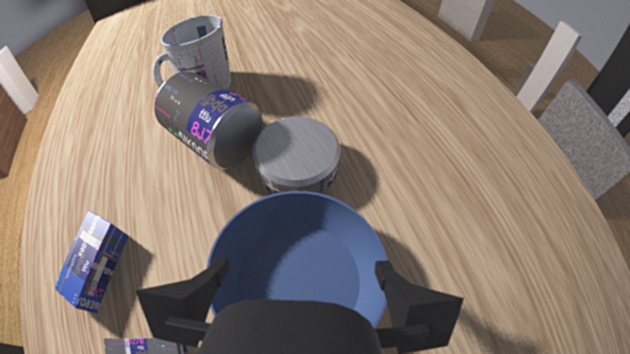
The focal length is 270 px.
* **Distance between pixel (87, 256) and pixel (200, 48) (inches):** 9.9
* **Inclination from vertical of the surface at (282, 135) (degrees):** 90
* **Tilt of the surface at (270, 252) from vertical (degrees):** 90
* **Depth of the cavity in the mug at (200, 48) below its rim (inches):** 3.5
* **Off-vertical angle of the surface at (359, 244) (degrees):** 31
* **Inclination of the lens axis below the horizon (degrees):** 58
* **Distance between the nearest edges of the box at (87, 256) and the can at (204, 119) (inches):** 4.4
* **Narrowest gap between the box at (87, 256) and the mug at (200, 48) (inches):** 6.7
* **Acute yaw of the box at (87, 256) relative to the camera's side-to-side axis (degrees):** 75
